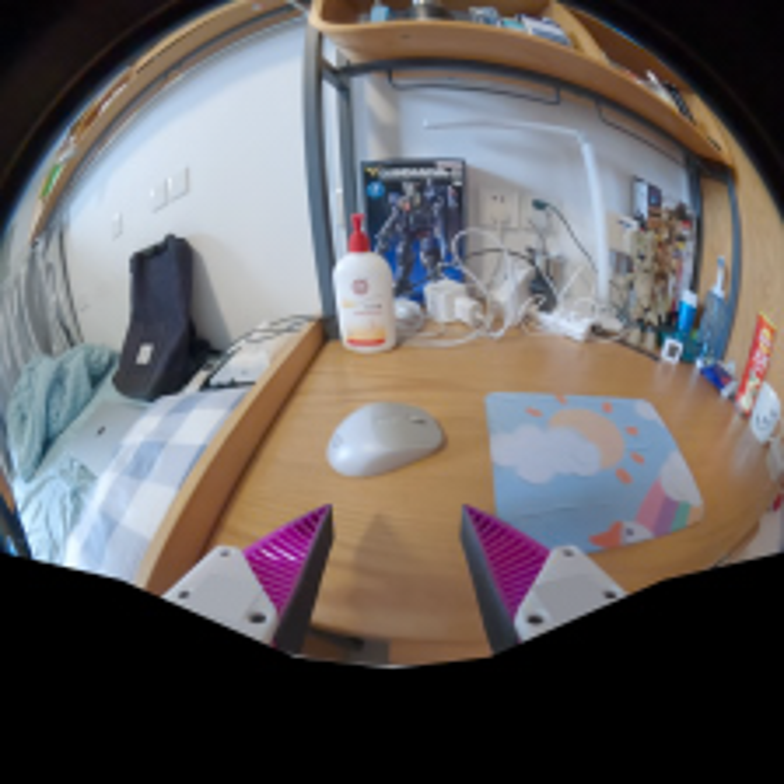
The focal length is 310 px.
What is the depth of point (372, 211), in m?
0.498
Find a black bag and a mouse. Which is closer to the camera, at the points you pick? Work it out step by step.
Black bag: at (162, 351), depth ~ 63.9 cm
Mouse: at (372, 439), depth ~ 27.1 cm
Compare the depths: 27.1 < 63.9
Closer: mouse
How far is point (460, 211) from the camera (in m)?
0.477
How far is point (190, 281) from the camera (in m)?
0.658
